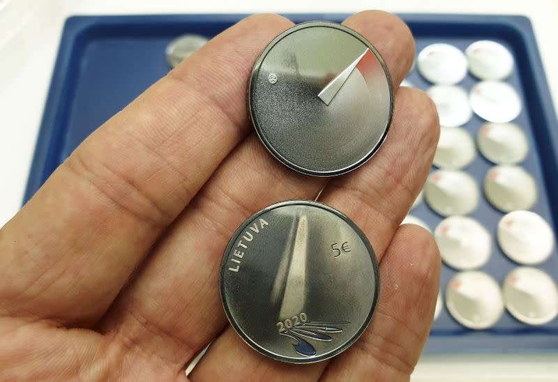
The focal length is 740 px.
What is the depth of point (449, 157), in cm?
36.7
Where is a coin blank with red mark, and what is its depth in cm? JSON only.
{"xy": [474, 300], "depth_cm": 33.3}
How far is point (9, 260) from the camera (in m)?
0.252
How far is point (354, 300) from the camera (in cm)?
26.9
